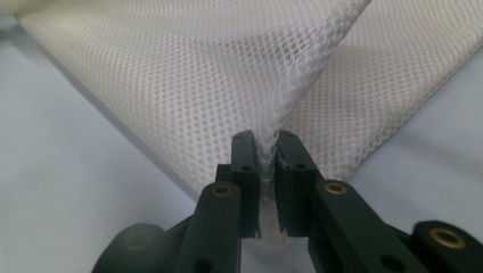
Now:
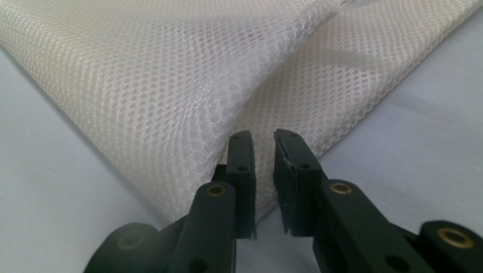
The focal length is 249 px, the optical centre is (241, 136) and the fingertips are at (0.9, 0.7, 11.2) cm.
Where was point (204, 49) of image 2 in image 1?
[245, 64]
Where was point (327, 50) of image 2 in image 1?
[359, 62]
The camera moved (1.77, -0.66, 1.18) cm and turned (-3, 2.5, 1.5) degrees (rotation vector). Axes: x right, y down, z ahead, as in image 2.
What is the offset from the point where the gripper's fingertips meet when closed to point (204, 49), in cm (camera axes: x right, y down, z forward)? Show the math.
Same point in image 1: (245, 64)
Lens distortion: small
With the camera's turn undone = (245, 64) rotated by (3, -2.5, -1.5) degrees = (232, 50)
Parallax in x = 232 - 204 = 28 px
Pixels from centre = 232 - 241 = -9 px
Depth = (focal length * move right - pixels from centre * move ahead) / parallax = (249 * 1.77 - (-9) * 1.18) / 28 = (440.73 - (-10.62)) / 28 = 451.35 / 28 = 16.1 cm
Right of the camera = (x - centre x) * depth / focal length = (204 - 241) * 16.1 / 249 = -2.4 cm
Down from the camera = (y - centre y) * depth / focal length = (49 - 136) * 16.1 / 249 = -5.6 cm
From the fingertips = (right, down, depth) - fingertips = (-2.4, -5.6, 16.1) - (0.9, 0.7, 11.2) = (-3.3, -6.3, 4.9) cm
Would closing now pinch that exact spot? no
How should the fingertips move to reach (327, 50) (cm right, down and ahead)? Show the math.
Same point in image 1: (359, 62)
Lens distortion: small
With the camera's turn undone = (359, 62) rotated by (3, -2.5, -1.5) degrees = (346, 46)
Parallax in x = 346 - 327 = 19 px
Pixels from centre = 346 - 241 = 105 px
Depth = (focal length * move right - pixels from centre * move ahead) / parallax = (249 * 1.77 - 105 * 1.18) / 19 = (440.73 - 123.9) / 19 = 316.83 / 19 = 16.7 cm
Right of the camera = (x - centre x) * depth / focal length = (327 - 241) * 16.7 / 249 = 5.8 cm
Down from the camera = (y - centre y) * depth / focal length = (50 - 136) * 16.7 / 249 = -5.8 cm
From the fingertips = (right, down, depth) - fingertips = (5.8, -5.8, 16.7) - (0.9, 0.7, 11.2) = (4.9, -6.5, 5.5) cm
Would closing now pinch that exact spot? no
